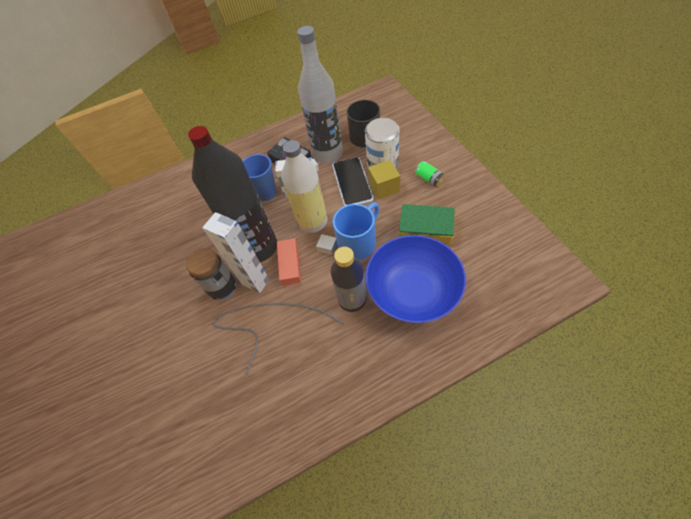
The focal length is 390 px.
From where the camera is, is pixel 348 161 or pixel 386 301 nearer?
pixel 386 301

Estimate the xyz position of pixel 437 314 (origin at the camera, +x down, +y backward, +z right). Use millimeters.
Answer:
(98, -694, 164)

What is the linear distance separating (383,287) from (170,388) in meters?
0.431

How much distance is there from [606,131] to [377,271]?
2.095 meters

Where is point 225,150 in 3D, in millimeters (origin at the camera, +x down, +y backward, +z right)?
(-176, -624, -192)

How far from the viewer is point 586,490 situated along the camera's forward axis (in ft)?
4.315

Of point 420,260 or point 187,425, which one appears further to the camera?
point 420,260

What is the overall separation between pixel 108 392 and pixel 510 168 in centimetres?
203.3

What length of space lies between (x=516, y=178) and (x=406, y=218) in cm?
149.3

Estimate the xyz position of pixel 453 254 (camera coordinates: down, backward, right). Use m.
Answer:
(-0.009, -0.728, 0.202)

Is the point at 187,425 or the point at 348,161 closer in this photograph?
the point at 187,425

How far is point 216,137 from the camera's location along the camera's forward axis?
2.434 m

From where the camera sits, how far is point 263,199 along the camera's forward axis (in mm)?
905

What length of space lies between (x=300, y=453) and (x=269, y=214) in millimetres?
503

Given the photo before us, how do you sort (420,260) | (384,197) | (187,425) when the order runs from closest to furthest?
(187,425), (420,260), (384,197)

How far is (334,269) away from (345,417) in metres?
0.247

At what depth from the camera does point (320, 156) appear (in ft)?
3.074

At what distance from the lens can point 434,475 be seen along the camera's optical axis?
1.382 m

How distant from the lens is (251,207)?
0.699 meters

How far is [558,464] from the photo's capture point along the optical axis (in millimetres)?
1362

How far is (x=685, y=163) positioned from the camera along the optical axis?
1981 mm

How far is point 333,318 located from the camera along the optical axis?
2.419ft

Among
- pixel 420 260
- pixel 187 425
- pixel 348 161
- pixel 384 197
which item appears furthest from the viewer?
pixel 348 161
